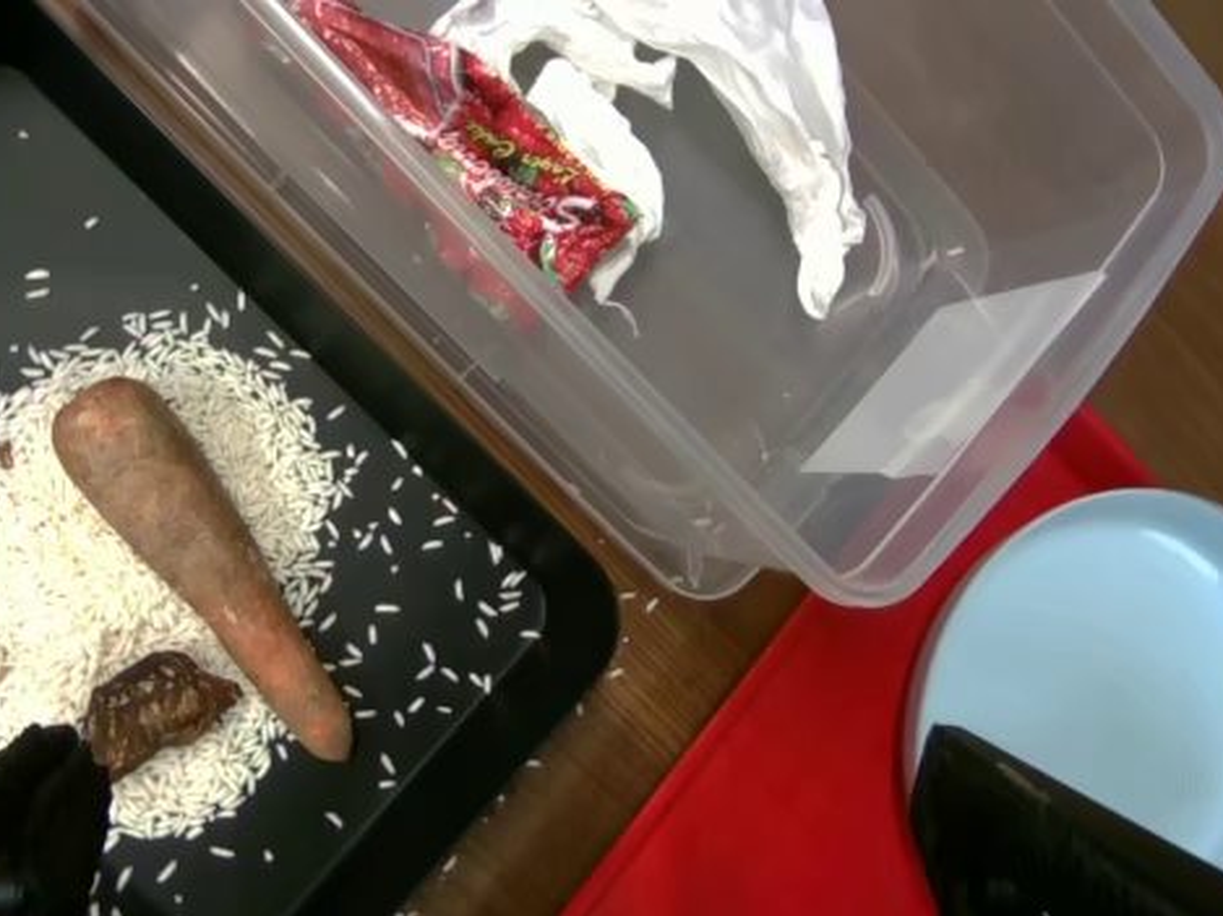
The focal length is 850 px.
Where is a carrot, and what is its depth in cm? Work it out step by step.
Pixel: (129, 455)
Edges: (82, 395), (350, 731)
Size in the image = √((350 − 82)² + (731 − 395)²) = 430 px
Physical size ≈ 12.0 cm
Depth = focal length × physical size / size in the image = 850 × 12.0 / 430 = 23.7 cm
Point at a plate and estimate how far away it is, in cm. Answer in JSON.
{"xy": [1130, 656], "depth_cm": 32.7}
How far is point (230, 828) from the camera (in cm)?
25.4
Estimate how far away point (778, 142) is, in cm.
29.6
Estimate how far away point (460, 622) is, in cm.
27.4
